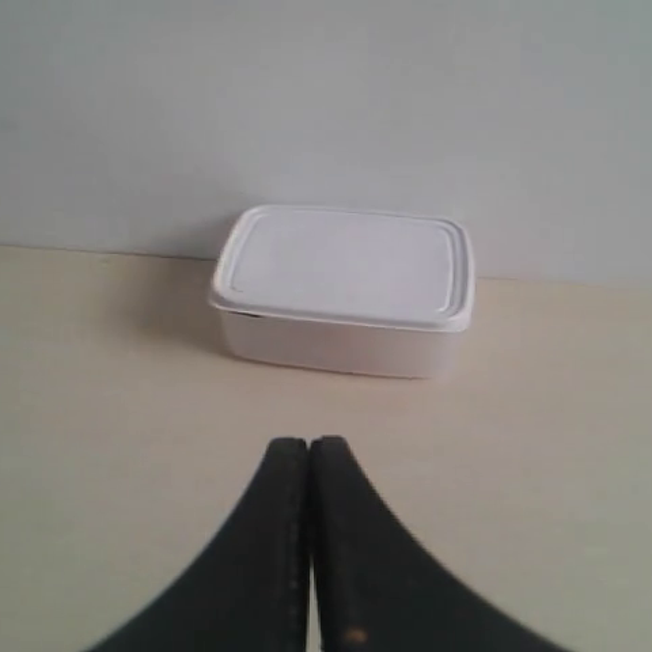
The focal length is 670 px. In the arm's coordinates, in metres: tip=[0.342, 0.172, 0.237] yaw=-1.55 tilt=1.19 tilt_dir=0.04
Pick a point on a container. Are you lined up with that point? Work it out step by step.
Container: at (344, 285)
Spot straight below the gripper: below the picture
Error right in the picture ≈ 0.023 m
Error up in the picture ≈ 0.308 m
Picture right, in the arm's axes = (cos(yaw), sin(yaw)) = (cos(-1.55), sin(-1.55)) = (0.021, -1.000)
Picture up, in the arm's axes = (-sin(yaw), cos(yaw)) = (1.000, 0.021)
Move = error right * picture right + error up * picture up = 0.023 * (0.021, -1.000) + 0.308 * (1.000, 0.021) = (0.308, -0.017) m
Goal = tip + move = (0.342, 0.172) + (0.308, -0.017) = (0.650, 0.155) m
Distance to move = sqrt(0.308^2 + (-0.017)^2) = 0.308 m
Lined up (within 0.02 m)? 0.308 >= 0.02, so no
